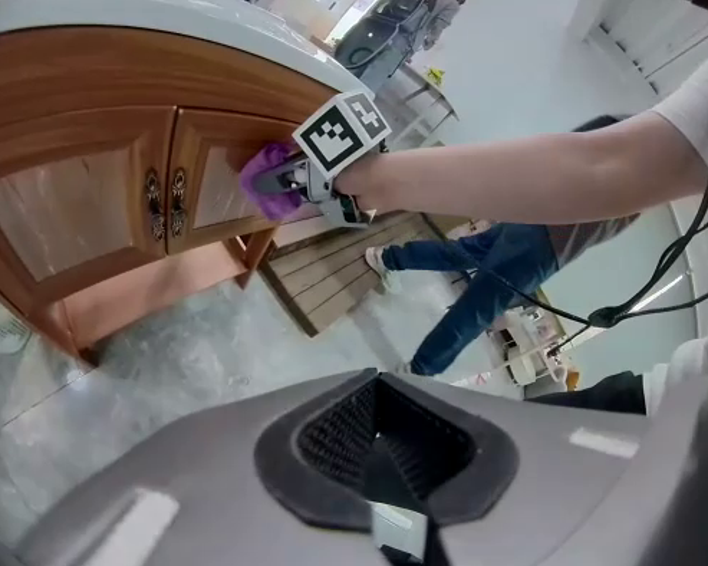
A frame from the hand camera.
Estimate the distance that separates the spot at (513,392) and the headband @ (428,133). The camera can't see the headband from here.
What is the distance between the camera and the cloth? Approx. 285 millimeters
